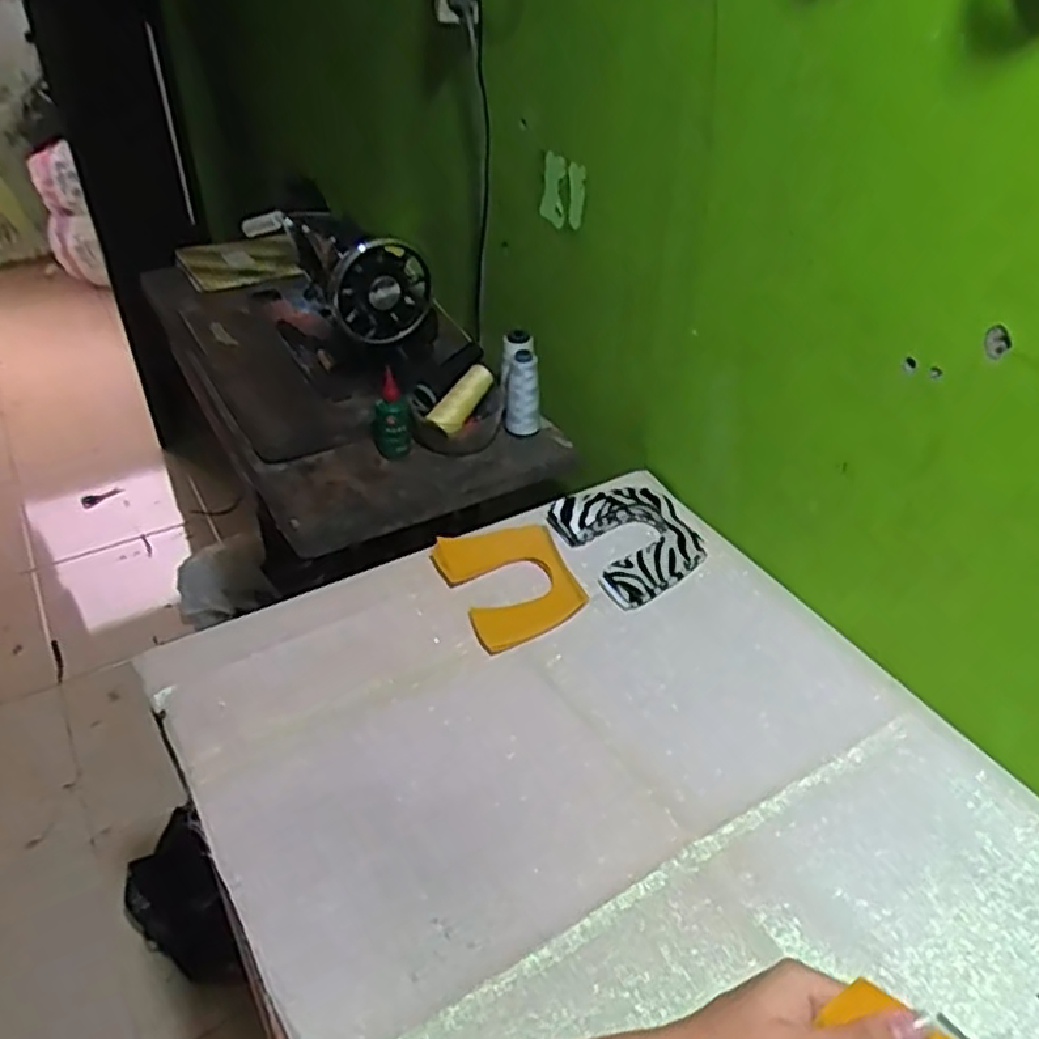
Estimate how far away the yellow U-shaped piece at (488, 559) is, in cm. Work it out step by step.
Opposite edges: (443, 537), (509, 650)
Real size ≈ 13.6 cm
Apparent size = √((509 - 443)² + (650 - 537)²) = 131 px
Focal length ≈ 840 px
Distance from the camera = focal length · real size / apparent size = 840 · 13.6 / 131 = 87.2 cm
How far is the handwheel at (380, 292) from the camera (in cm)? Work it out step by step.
Opposite edges: (380, 238), (380, 346)
Real size ≈ 13.9 cm
Apparent size = 346 - 238 = 108 px
Distance from the camera = focal length · real size / apparent size = 840 · 13.9 / 108 = 108.1 cm
